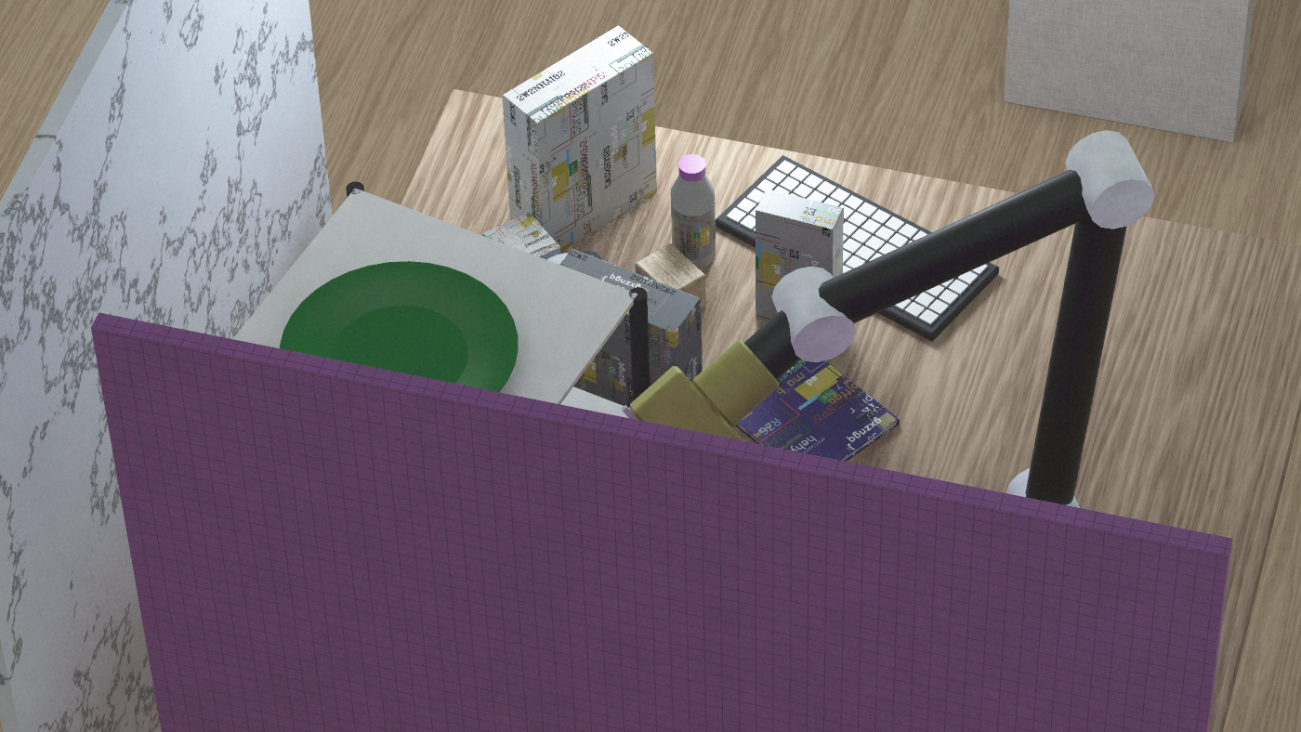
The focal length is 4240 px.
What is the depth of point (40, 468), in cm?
436.2
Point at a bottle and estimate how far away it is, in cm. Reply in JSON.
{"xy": [693, 212], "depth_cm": 470.4}
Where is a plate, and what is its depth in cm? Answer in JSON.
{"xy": [409, 324], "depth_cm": 421.8}
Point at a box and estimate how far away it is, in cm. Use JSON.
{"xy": [583, 137], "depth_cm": 469.6}
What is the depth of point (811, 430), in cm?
459.2
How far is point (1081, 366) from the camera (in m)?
4.20
